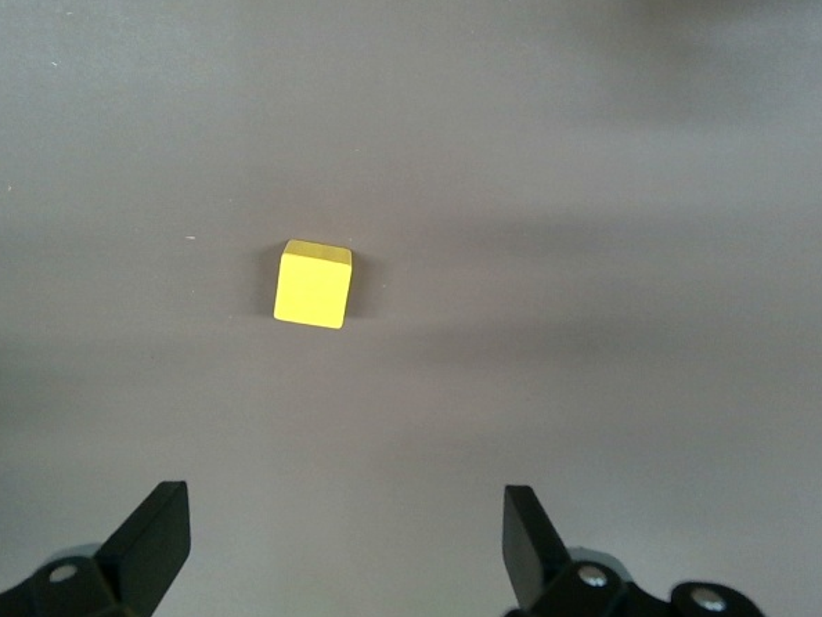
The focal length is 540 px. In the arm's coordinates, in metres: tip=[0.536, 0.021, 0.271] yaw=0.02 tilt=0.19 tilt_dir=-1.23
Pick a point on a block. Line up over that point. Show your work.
Block: at (314, 284)
Spot straight below the gripper: (348, 294)
Error right in the image ≈ -0.023 m
Error up in the image ≈ 0.008 m
Image right, in the arm's axes = (cos(yaw), sin(yaw)) = (cos(0.02), sin(0.02)) = (1.000, 0.020)
Image up, in the arm's axes = (-sin(yaw), cos(yaw)) = (-0.020, 1.000)
Move = error right · image right + error up · image up = -0.023 · (1.000, 0.020) + 0.008 · (-0.020, 1.000) = (-0.023, 0.008) m
New position = tip + move = (0.536, 0.021) + (-0.023, 0.008) = (0.513, 0.029) m
Distance to move = √((-0.023)² + 0.008²) = 0.024 m
Lined up to begin with (within 0.02 m)? 0.024 ≥ 0.02, so no
